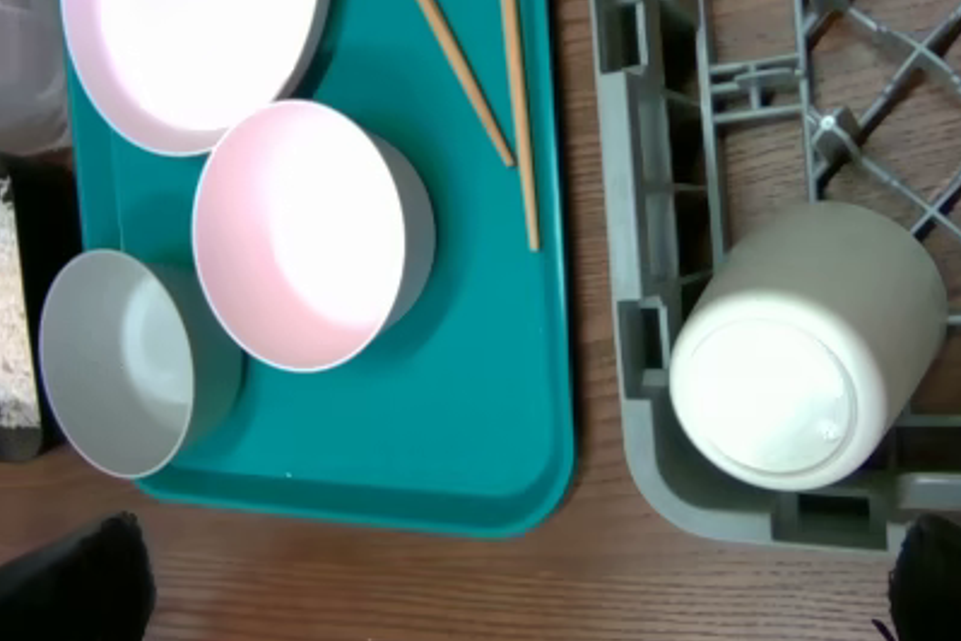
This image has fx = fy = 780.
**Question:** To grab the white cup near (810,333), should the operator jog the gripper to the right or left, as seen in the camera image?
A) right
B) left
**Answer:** A

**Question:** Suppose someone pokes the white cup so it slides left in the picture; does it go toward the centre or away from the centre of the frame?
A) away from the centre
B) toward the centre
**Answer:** B

